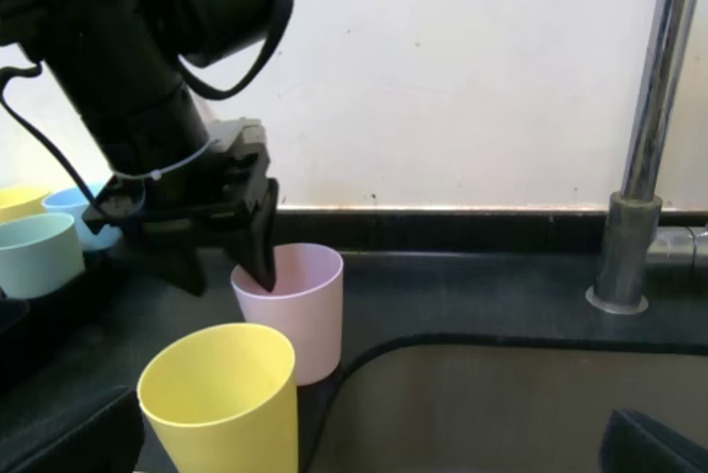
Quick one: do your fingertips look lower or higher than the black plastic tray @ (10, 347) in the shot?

Lower.

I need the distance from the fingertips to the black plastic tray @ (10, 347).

Roughly 37.7 cm.

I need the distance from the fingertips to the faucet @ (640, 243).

Roughly 33.9 cm.

